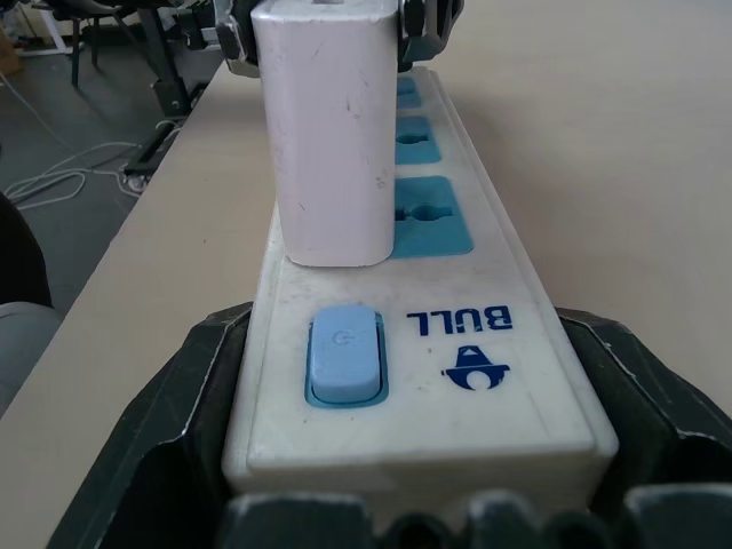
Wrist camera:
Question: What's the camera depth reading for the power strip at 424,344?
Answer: 74 mm

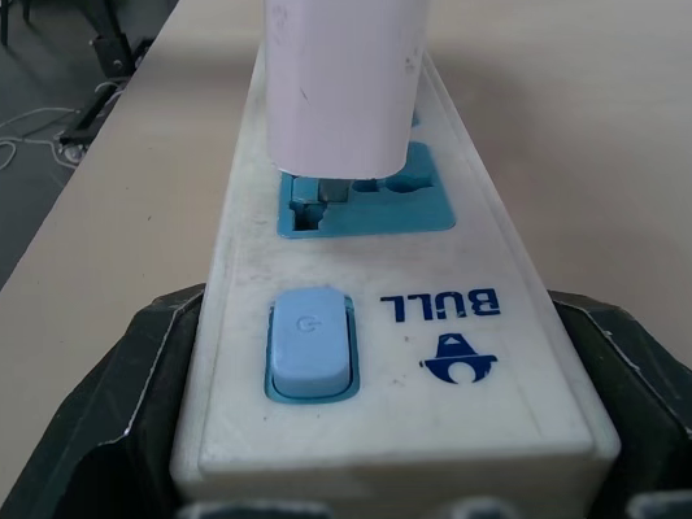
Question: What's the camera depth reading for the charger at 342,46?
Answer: 65 mm

